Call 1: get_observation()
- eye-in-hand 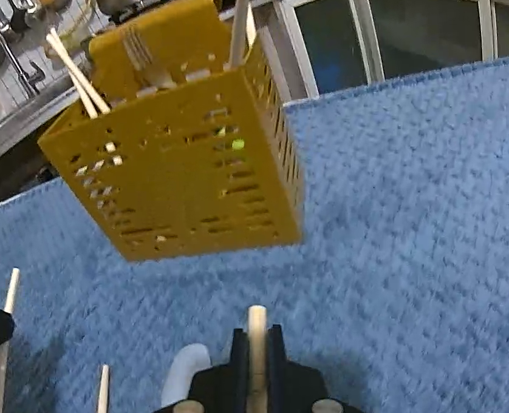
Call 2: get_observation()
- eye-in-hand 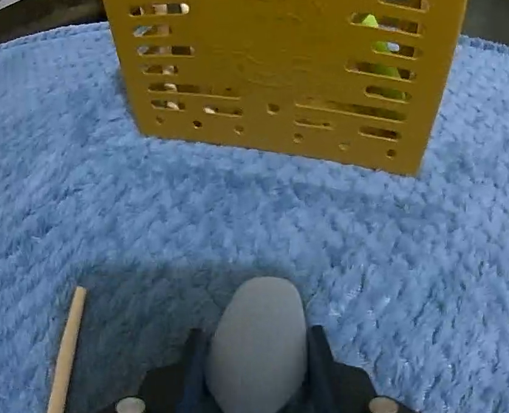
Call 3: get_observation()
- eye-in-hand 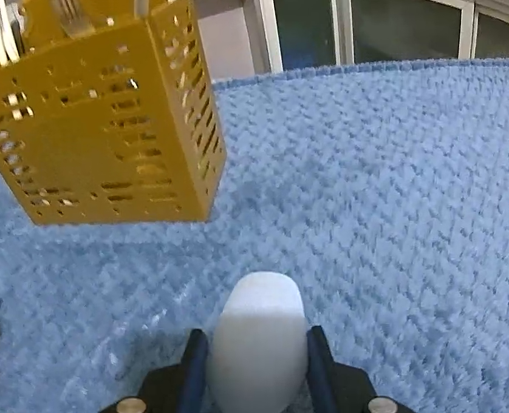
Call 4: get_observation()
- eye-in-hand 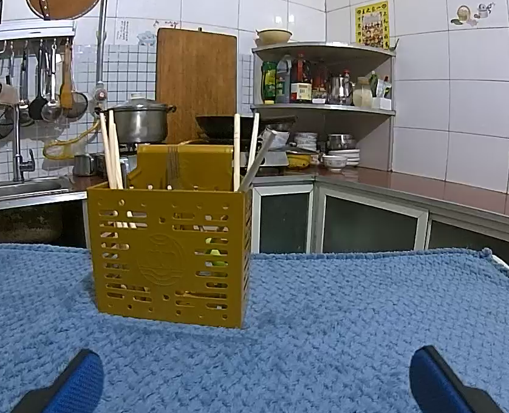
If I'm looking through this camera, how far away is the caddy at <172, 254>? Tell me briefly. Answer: 0.331m from the camera.
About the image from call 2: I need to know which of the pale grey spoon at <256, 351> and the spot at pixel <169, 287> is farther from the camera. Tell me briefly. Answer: The spot at pixel <169, 287>, by depth.
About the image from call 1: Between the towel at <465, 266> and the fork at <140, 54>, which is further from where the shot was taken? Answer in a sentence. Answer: The fork is the more distant one.
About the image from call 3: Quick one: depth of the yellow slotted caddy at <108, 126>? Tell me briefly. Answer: Around 0.192m.
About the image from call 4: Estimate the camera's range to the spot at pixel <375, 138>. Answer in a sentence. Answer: The depth is 1.926m.
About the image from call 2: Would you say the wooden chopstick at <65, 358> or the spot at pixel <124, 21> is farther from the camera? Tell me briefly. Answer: Farther: the spot at pixel <124, 21>
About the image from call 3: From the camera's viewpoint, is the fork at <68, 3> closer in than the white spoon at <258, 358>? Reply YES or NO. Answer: NO
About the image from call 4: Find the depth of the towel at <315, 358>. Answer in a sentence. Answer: It's 0.291m away.
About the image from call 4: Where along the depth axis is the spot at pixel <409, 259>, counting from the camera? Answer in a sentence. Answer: It's roughly 0.525m from the lens.
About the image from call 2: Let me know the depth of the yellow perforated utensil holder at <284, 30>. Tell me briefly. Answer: Close to 0.137m.
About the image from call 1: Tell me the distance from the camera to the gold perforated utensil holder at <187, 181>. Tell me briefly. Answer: Roughly 0.233m from the viewpoint.
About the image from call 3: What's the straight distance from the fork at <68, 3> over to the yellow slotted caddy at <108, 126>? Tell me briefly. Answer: roughly 0.109m
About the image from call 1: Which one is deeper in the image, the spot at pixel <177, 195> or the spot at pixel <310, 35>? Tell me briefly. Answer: Probably the spot at pixel <310, 35>.
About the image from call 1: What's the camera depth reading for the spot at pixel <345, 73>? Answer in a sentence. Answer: It's roughly 1.327m from the lens.
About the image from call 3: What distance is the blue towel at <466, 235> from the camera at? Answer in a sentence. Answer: The blue towel at <466, 235> sits about 0.191m away.
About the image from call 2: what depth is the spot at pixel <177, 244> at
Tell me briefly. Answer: 0.150m or so.
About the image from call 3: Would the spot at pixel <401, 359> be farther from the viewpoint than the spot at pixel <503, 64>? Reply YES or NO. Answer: NO
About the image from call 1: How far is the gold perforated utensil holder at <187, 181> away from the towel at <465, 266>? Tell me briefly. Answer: Around 0.180m.
